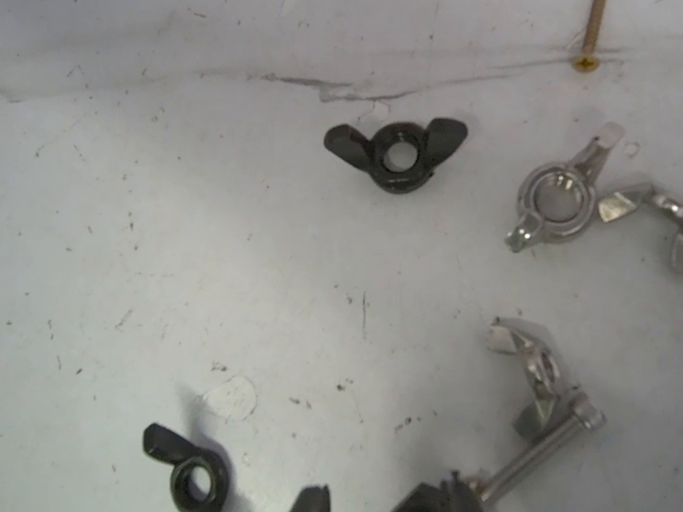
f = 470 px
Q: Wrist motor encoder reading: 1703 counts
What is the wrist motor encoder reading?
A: 1703 counts
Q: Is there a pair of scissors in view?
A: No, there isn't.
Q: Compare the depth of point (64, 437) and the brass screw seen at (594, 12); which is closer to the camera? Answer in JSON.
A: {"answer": "brass screw seen at (594, 12)"}
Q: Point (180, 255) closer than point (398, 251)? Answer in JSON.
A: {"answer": false}
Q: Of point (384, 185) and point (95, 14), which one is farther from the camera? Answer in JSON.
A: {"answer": "point (95, 14)"}
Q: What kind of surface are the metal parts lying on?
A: A scuffed, whitish surface
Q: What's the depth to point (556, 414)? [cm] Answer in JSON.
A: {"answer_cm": 11.8}
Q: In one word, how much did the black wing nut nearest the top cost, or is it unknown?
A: Unknown
